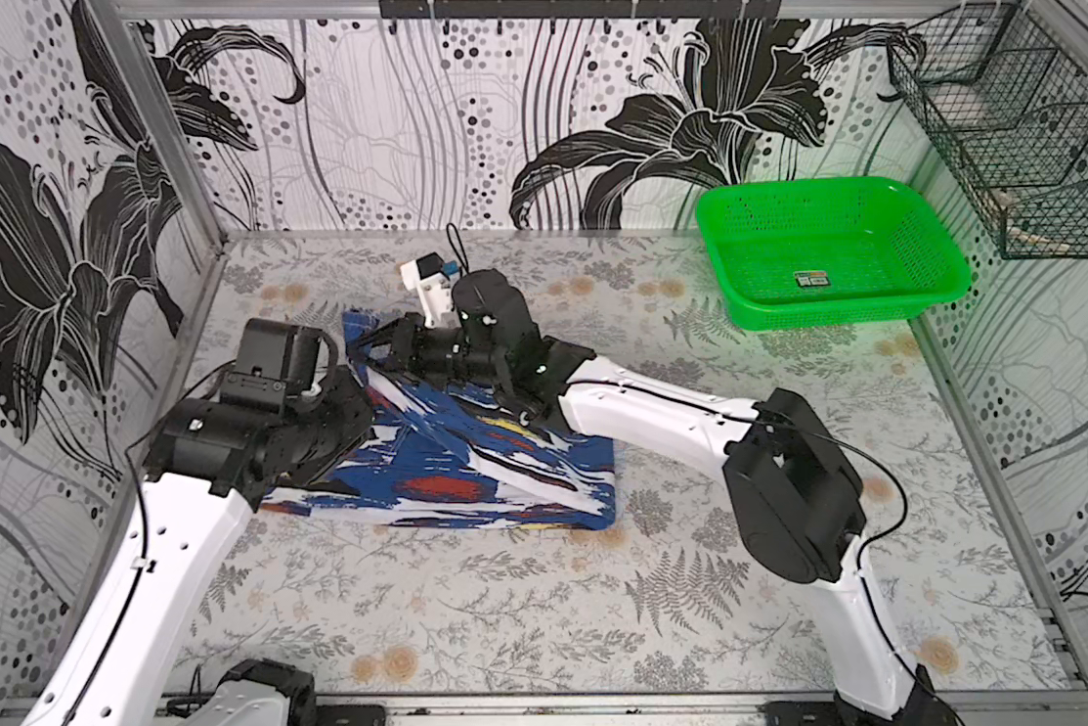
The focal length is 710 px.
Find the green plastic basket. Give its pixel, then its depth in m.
(778, 257), 1.194 m
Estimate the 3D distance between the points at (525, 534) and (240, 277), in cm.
64.0
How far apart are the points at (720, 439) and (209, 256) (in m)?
1.03
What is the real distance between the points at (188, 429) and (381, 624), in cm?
45.3
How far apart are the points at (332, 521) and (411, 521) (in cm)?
10.2
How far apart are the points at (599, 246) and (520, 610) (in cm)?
60.9
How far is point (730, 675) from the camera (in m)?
0.80
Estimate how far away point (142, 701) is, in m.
0.42
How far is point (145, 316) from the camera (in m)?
1.07
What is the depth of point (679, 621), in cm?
83.5
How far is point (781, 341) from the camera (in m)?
1.09
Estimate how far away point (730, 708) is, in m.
0.78
